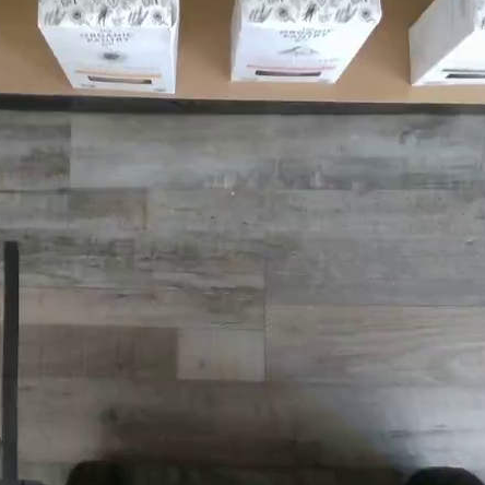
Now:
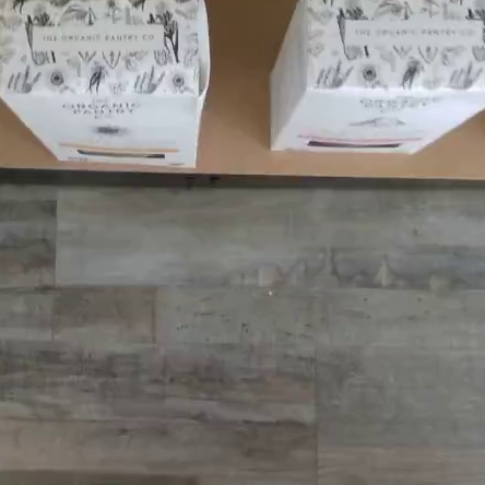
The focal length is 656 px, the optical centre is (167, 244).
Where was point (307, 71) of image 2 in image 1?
[243, 11]
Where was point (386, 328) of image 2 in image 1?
[318, 218]
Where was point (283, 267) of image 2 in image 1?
[243, 173]
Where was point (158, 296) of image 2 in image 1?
[148, 196]
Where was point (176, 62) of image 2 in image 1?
[156, 4]
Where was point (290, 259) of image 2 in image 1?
[247, 168]
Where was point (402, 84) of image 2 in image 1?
[305, 19]
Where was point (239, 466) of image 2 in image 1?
[208, 320]
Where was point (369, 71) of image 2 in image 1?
[283, 11]
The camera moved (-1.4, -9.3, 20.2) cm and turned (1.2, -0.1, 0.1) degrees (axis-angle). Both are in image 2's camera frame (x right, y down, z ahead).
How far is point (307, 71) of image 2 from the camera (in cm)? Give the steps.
In image 1: (243, 11)
Lens distortion: small
Corrected for the turn = (243, 11) rotated by (-1.2, 0.1, -0.1) degrees = (243, 26)
Parallax in x = 243 - 307 = -64 px
Pixels from centre = 243 - 167 = 76 px
Depth = (focal length × move right - pixels from centre × move ahead) / parallax = (656 × (-1.4) - 76 × 20.2) / (-64) = (-918.4 - 1535.2) / (-64) = -2453.6 / (-64) = 38.3 cm
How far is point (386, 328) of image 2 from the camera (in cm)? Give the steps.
In image 1: (318, 218)
Lens distortion: small
Corrected for the turn = (318, 218) rotated by (-1.2, 0.1, -0.1) degrees = (319, 231)
Parallax in y = 231 - 328 = -97 px
Pixels from centre = 231 - 244 = -13 px
Depth = (focal length × move down - pixels from centre × move ahead) / parallax = (656 × (-9.3) - (-13) × 20.2) / (-97) = (-6100.8 - (-262.6)) / (-97) = -5838.2 / (-97) = 60.2 cm
